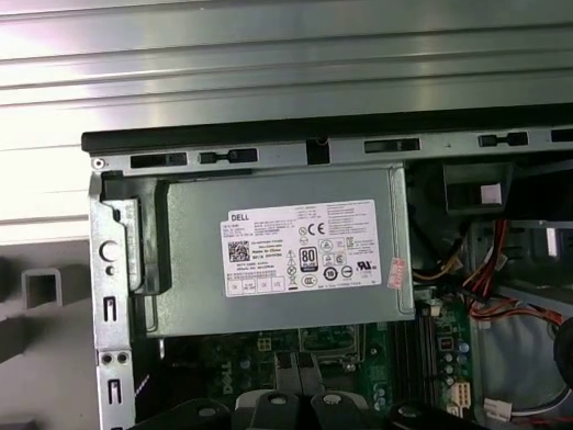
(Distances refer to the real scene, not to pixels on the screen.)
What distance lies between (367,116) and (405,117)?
1.9 centimetres

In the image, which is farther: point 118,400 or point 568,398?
point 568,398

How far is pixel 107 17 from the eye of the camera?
37.0cm

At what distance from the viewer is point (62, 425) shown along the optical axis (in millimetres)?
356

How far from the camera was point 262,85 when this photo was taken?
377 mm

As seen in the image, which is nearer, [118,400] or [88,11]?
[118,400]

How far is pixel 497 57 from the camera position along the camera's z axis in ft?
1.280

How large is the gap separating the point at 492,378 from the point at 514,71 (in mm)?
269

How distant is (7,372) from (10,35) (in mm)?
292

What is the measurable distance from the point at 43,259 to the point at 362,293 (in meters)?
0.283

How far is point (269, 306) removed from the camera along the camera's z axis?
0.708 feet

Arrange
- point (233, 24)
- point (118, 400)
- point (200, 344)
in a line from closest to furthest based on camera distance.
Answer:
point (118, 400) → point (200, 344) → point (233, 24)

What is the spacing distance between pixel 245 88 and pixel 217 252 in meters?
0.208

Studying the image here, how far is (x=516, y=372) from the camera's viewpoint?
37.9 centimetres

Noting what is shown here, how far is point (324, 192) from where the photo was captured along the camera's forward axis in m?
0.217

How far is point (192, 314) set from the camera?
0.699 feet

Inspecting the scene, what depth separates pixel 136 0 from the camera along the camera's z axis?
37.2 centimetres

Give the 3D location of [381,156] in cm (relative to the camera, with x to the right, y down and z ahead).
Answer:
(4.6, -2.8, 21.1)

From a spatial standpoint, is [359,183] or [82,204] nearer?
[359,183]

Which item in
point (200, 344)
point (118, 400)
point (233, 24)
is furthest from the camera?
point (233, 24)

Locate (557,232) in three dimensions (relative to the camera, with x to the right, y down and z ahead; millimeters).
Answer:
(227, 14, 374)

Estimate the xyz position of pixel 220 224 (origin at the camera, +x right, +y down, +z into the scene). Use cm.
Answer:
(-3.3, 0.5, 21.4)

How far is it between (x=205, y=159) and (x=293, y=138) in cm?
4.3
